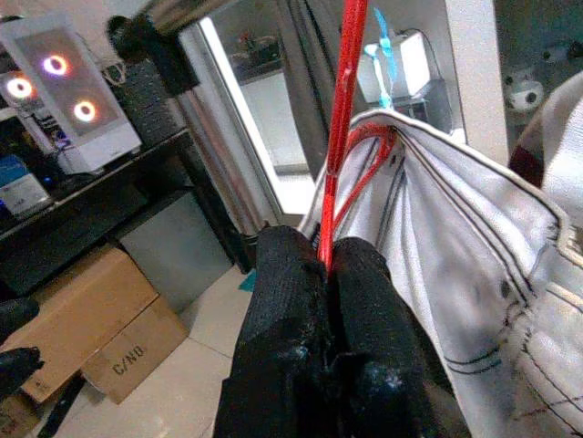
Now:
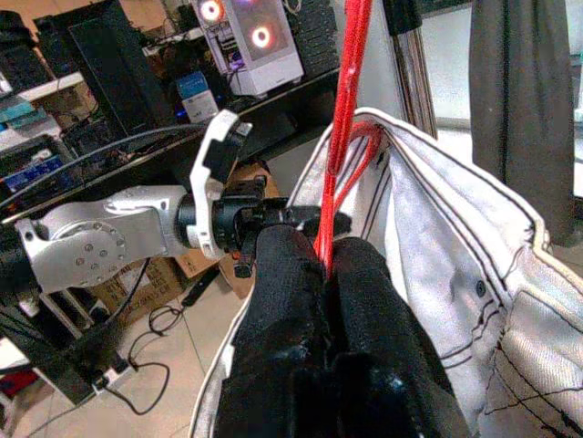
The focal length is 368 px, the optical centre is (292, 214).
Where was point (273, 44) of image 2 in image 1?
[101, 117]
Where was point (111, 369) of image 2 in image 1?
out of view
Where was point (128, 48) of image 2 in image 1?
out of view
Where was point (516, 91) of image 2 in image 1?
hidden
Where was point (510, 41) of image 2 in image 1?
[321, 92]
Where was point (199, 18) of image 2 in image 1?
[7, 97]
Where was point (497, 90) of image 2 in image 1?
[323, 134]
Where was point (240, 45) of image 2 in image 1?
[61, 121]
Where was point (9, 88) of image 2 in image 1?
out of view
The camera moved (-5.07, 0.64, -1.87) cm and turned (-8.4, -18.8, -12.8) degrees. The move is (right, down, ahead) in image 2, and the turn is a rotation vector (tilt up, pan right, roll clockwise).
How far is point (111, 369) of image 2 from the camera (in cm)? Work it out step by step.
Match in image 1: out of view, so can't triangulate
Depth ~ 130.0 cm
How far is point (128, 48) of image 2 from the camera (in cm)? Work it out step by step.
Match in image 1: out of view, so can't triangulate
Depth ~ 105.9 cm
